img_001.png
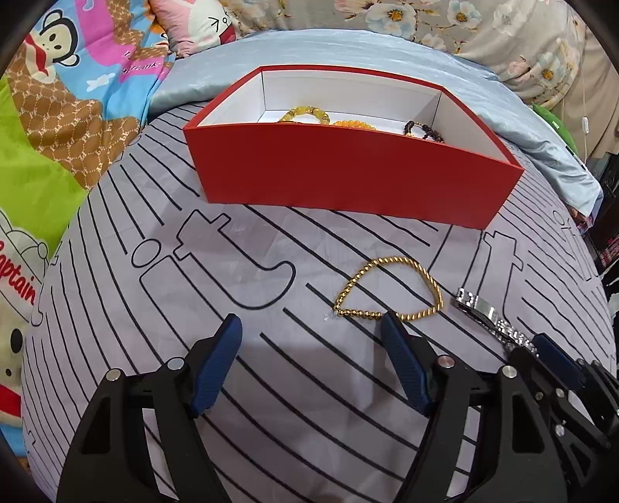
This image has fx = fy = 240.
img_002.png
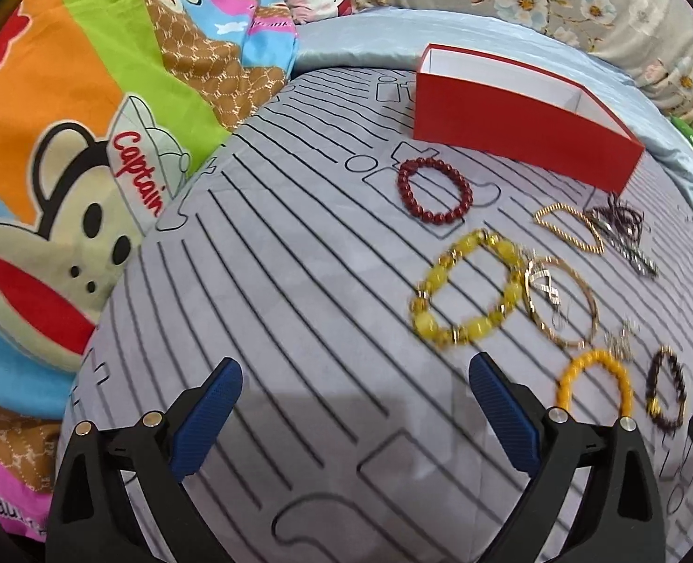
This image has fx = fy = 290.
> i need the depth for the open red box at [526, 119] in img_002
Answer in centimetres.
17.2
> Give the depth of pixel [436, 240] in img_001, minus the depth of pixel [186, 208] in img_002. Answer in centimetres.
-5.0
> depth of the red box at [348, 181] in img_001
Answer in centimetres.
14.2
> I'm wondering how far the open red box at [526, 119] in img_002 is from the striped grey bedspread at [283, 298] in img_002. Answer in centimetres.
22.9
